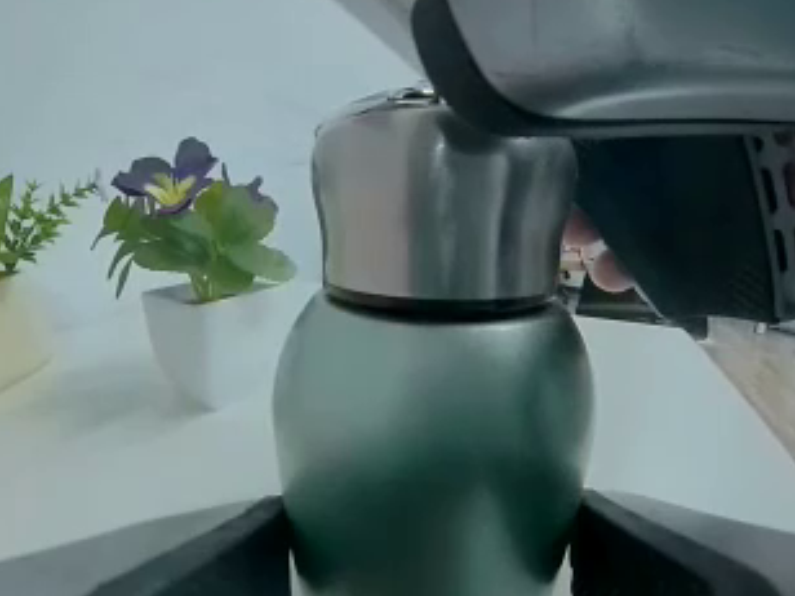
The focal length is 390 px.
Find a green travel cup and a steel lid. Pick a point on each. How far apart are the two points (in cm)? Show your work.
Green travel cup: pixel (437, 476), depth ≈ 5.7 cm
Steel lid: pixel (437, 210), depth ≈ 5.5 cm
Gap in the image plane ≈ 4.0 cm
Depth gap = 5.7 - 5.5 = 0.2 cm
Total distance = √(gap in the image plane² + depth gap²) = √(4.0² + 0.2²) = 4.0 cm
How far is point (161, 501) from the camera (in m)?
0.139
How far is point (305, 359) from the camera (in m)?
0.064
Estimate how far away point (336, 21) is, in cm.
71.7
